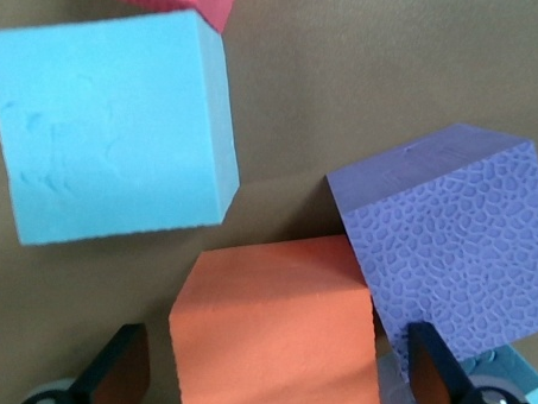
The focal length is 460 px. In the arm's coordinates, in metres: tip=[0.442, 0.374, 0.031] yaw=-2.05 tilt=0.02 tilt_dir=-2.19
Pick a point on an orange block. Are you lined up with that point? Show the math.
Orange block: at (276, 341)
Spot straight below the gripper: (278, 330)
Error right in the picture ≈ 0.000 m
Error up in the picture ≈ 0.008 m (measured in the arm's xy plane; from this camera angle, the point appears below the landing spot)
Picture right, in the arm's axes = (cos(yaw), sin(yaw)) = (cos(-2.05), sin(-2.05)) = (-0.461, -0.887)
Picture up, in the arm's axes = (-sin(yaw), cos(yaw)) = (0.887, -0.461)
Move = error right × picture right + error up × picture up = 0.000 × (-0.461, -0.887) + 0.008 × (0.887, -0.461) = (0.007, -0.004) m
New position = tip + move = (0.442, 0.374) + (0.007, -0.004) = (0.449, 0.370) m
Distance to move = √(0.007² + (-0.004)²) = 0.008 m
Lined up (within 0.02 m)? 0.008 < 0.02, so yes
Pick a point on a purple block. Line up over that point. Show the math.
Purple block: at (462, 232)
Spot straight below the gripper: (278, 330)
Error right in the picture ≈ 0.057 m
Error up in the picture ≈ 0.041 m
Picture right, in the arm's axes = (cos(yaw), sin(yaw)) = (cos(-2.05), sin(-2.05)) = (-0.461, -0.887)
Picture up, in the arm's axes = (-sin(yaw), cos(yaw)) = (0.887, -0.461)
Move = error right × picture right + error up × picture up = 0.057 × (-0.461, -0.887) + 0.041 × (0.887, -0.461) = (0.010, -0.069) m
New position = tip + move = (0.442, 0.374) + (0.010, -0.069) = (0.452, 0.305) m
Distance to move = √(0.010² + (-0.069)²) = 0.070 m
Lined up before moving (within 0.02 m)? 0.070 ≥ 0.02, so no
